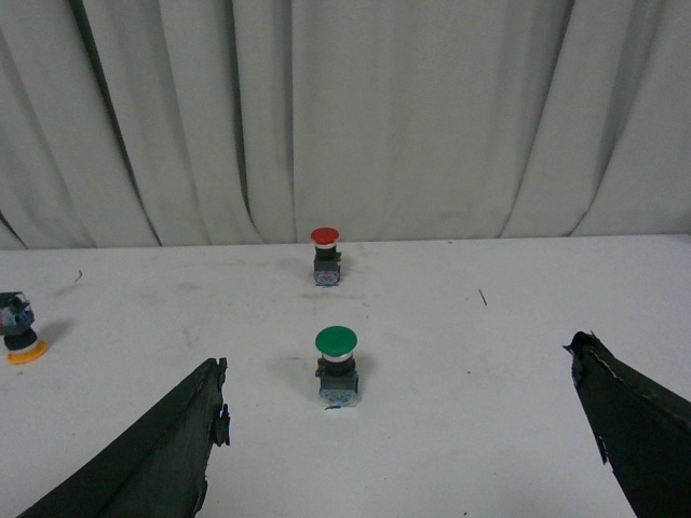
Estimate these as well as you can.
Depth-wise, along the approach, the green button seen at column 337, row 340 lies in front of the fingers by 0.224m.
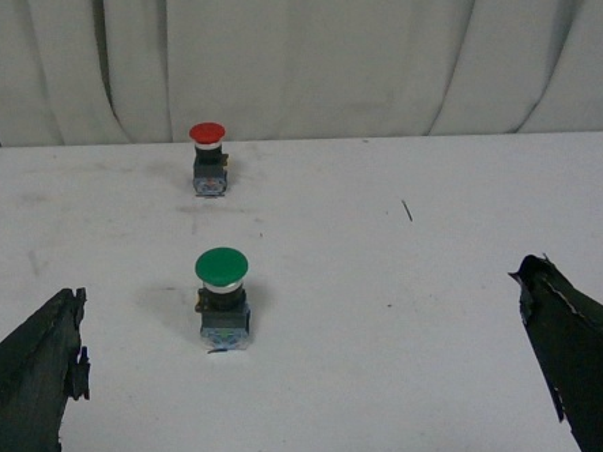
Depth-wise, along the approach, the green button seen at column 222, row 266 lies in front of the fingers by 0.223m.
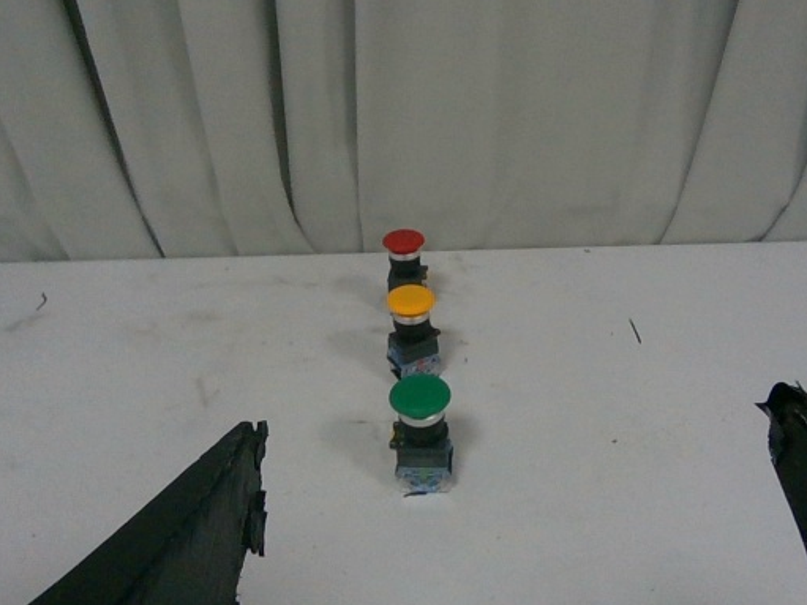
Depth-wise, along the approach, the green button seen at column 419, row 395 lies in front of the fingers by 0.223m.
